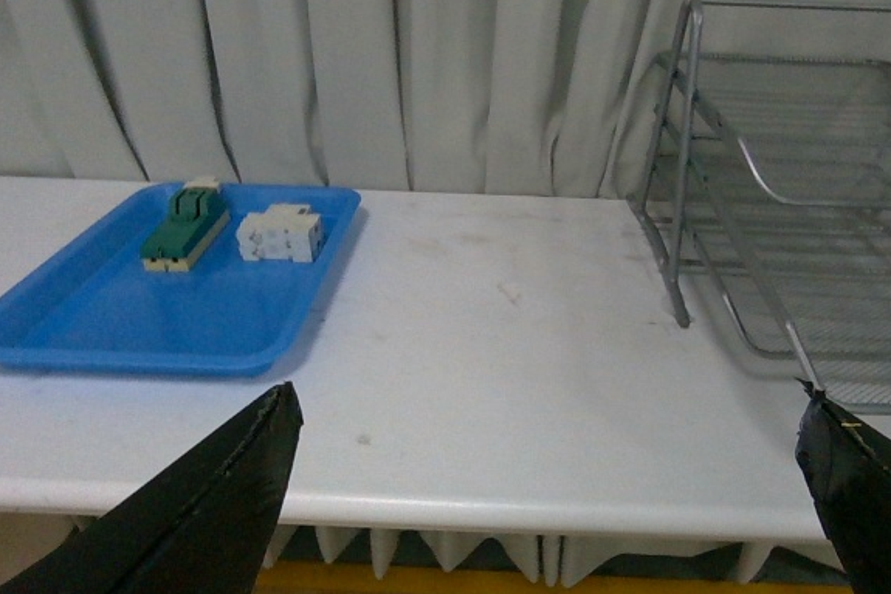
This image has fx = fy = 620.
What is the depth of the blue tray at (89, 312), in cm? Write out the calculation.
Physical span ~ 26.1 cm
Edge pixels: (31, 273), (320, 283)
Apparent span = sqrt((320 - 31)**2 + (283 - 273)**2) = 289 px
Distance from the camera = focal length * physical span / apparent span = 620 * 26.1 / 289 = 56.0 cm
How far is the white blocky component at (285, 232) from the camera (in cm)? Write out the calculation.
Physical span ~ 8.3 cm
Edge pixels: (237, 231), (321, 233)
Apparent span = sqrt((321 - 237)**2 + (233 - 231)**2) = 84 px
Distance from the camera = focal length * physical span / apparent span = 620 * 8.3 / 84 = 61.3 cm
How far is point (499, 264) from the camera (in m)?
0.653
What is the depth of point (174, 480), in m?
0.075
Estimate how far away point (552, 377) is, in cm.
50.0
